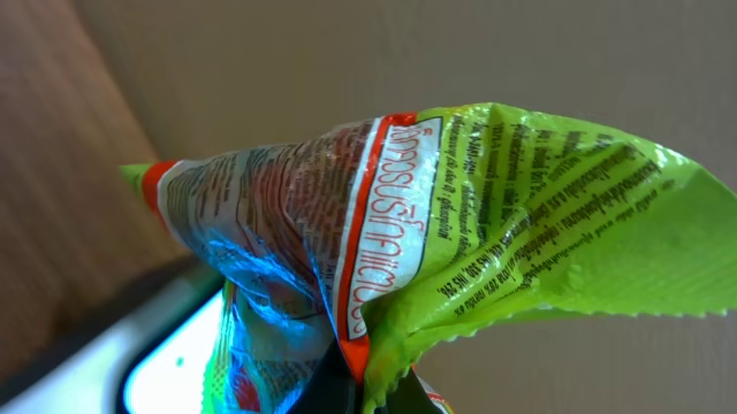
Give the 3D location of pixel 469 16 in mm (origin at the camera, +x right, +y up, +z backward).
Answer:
(55, 100, -196)

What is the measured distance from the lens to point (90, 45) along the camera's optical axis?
220 millimetres

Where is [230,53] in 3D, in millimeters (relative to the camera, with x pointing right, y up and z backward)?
(-80, 91, -222)

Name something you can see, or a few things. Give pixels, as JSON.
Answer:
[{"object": "bag", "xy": [462, 183]}]

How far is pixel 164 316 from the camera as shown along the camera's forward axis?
0.419 feet

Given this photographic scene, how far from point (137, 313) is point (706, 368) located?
13.06 inches

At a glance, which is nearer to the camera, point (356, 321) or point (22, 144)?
point (356, 321)

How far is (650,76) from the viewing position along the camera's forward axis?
7.53 inches

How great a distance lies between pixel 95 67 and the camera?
218 millimetres

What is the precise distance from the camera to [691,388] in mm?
250

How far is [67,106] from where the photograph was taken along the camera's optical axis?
0.637 feet

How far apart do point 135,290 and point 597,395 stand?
0.309 m

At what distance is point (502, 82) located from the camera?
0.667ft

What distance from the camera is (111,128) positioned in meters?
0.217

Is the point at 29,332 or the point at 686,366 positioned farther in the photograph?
the point at 686,366

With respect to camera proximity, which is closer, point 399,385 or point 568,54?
point 399,385

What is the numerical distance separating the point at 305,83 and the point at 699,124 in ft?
0.704

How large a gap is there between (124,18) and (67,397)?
21.8 cm
